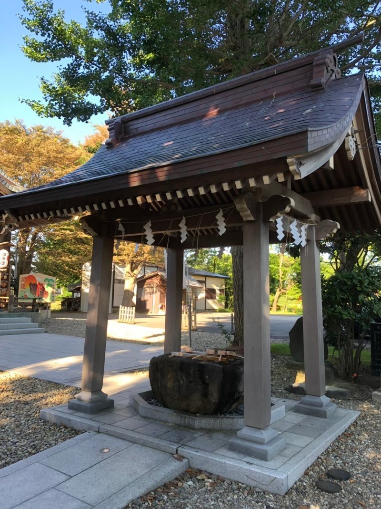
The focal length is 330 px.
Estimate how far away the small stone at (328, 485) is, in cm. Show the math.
Edges: (315, 483), (340, 490)
Actual span: about 23.4 cm
Span in the image = sqrt((340 - 315)^2 + (490 - 483)^2) = 26 px
Depth = focal length * actual span / span in the image = 330 * 23.4 / 26 = 297.0 cm
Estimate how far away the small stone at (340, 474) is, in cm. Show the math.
Edges: (326, 472), (351, 477)
Actual span: about 23.9 cm
Span in the image = sqrt((351 - 326)^2 + (477 - 472)^2) = 25 px
Depth = focal length * actual span / span in the image = 330 * 23.9 / 25 = 315.5 cm
